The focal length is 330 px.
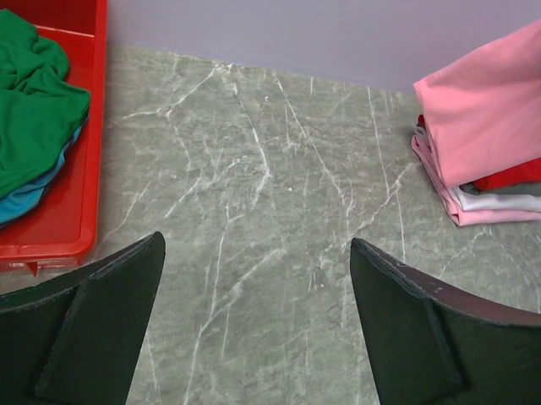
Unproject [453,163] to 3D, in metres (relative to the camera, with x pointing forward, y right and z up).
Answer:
(0.566, 0.318, 0.072)

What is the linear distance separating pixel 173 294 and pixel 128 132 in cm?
24.8

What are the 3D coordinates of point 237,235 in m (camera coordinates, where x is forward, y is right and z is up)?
(0.451, -0.044, -0.042)

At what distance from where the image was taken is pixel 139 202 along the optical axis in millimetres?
427

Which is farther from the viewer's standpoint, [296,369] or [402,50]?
[402,50]

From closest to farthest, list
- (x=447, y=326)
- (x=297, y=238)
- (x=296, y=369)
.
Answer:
(x=447, y=326) → (x=296, y=369) → (x=297, y=238)

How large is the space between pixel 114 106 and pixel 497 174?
66.6cm

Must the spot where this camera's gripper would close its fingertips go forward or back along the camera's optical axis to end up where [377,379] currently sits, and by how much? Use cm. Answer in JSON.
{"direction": "back", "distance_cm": 3.9}

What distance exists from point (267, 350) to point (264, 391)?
0.042 m

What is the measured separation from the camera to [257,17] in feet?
1.895

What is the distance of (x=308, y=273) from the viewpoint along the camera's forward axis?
45.9cm

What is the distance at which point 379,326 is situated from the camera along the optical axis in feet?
0.354

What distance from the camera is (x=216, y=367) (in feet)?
1.181

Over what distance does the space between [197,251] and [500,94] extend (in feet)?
1.679

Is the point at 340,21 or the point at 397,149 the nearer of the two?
the point at 340,21

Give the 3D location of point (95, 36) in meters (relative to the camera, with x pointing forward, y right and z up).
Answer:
(0.442, -0.234, 0.228)

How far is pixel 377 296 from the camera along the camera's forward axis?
0.111 metres

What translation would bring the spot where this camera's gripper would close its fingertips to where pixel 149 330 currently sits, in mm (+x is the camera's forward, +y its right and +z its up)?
(206, -124, -118)

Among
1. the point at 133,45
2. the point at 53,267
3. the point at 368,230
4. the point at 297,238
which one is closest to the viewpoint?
the point at 53,267

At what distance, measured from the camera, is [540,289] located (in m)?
0.610

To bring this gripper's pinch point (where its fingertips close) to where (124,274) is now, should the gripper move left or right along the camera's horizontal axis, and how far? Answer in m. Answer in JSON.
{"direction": "left", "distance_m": 0.042}

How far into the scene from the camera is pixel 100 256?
0.377 meters

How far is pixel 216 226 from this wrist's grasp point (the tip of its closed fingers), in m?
0.305

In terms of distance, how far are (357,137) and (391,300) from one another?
1.955ft

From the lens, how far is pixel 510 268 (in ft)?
2.002

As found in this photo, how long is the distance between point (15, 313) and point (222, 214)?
39.7 cm

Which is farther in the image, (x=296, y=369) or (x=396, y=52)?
(x=396, y=52)
